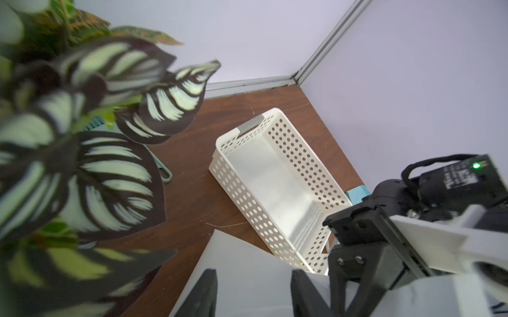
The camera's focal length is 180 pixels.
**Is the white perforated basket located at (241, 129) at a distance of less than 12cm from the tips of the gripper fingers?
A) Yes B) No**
B)

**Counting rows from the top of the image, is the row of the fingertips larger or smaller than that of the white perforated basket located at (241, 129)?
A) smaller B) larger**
B)

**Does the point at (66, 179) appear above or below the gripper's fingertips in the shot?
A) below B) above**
B)

